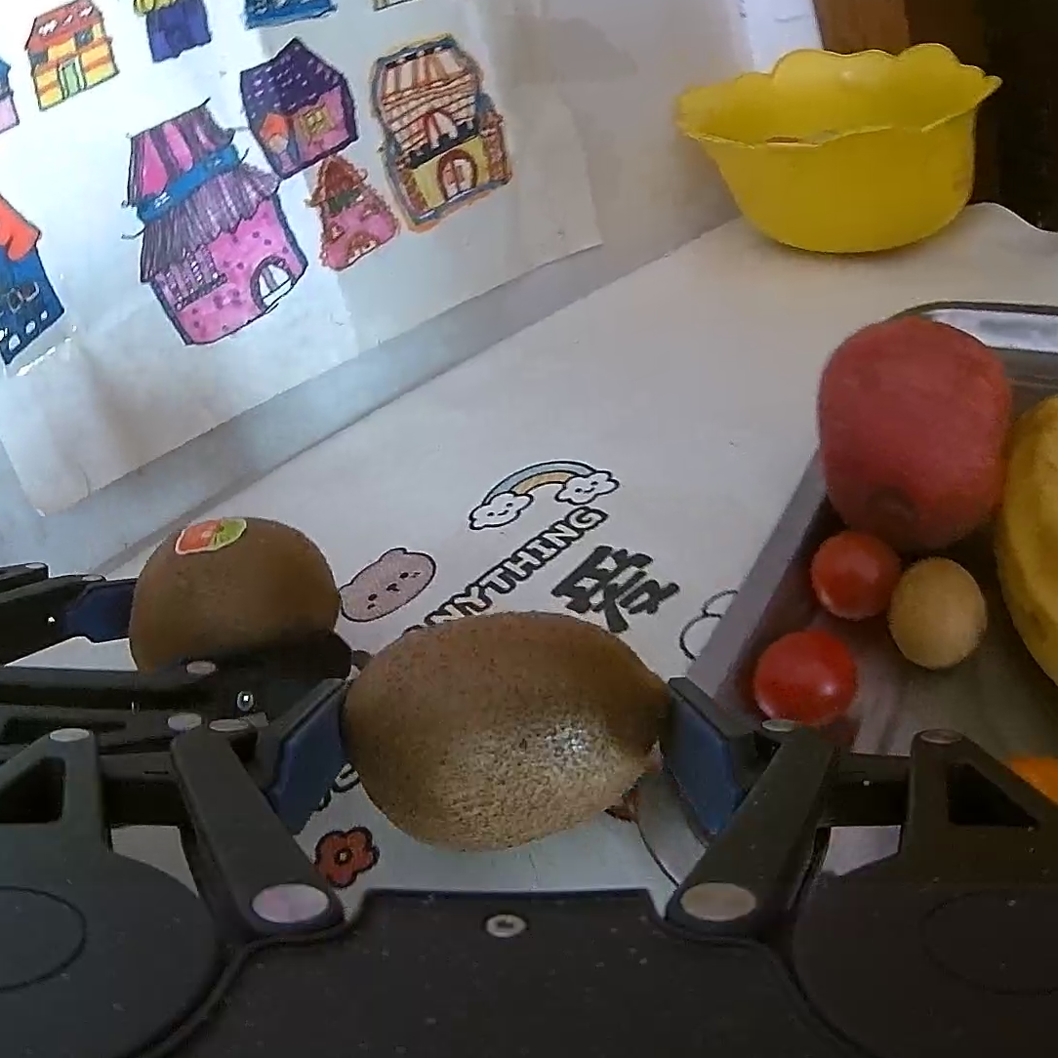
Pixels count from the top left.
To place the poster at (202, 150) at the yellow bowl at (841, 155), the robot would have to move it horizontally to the right in the image.
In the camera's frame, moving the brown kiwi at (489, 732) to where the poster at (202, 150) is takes 14.2 cm left, 20.9 cm up and 18.3 cm forward.
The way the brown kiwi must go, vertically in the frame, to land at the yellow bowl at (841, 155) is up.
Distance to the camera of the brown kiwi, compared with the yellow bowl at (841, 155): closer.
